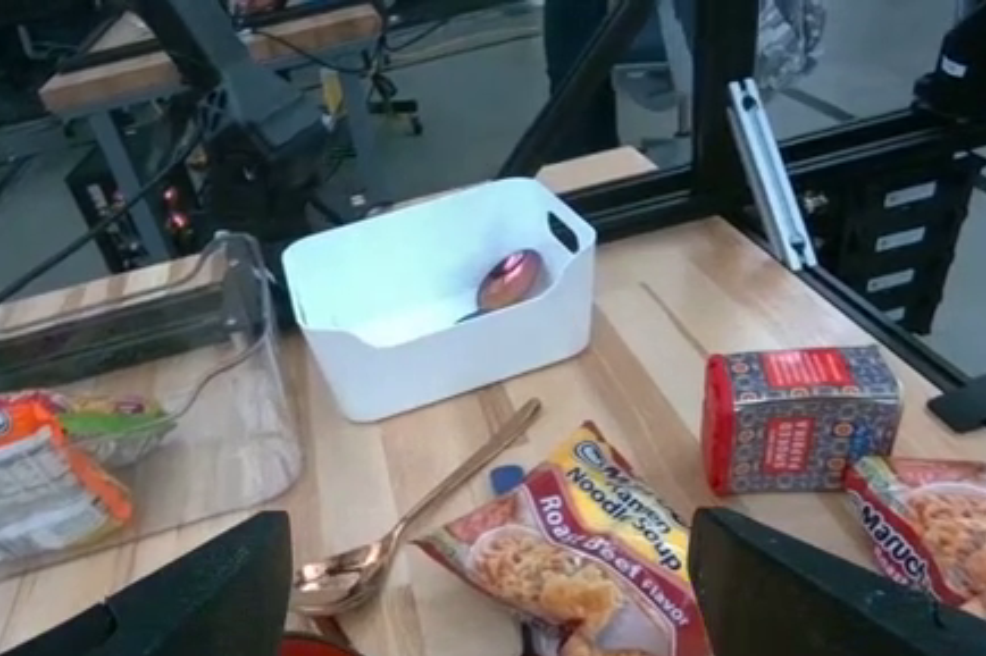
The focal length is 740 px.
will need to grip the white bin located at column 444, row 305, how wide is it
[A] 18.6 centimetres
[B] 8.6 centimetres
A
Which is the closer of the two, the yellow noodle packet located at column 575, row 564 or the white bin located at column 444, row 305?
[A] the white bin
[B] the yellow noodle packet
B
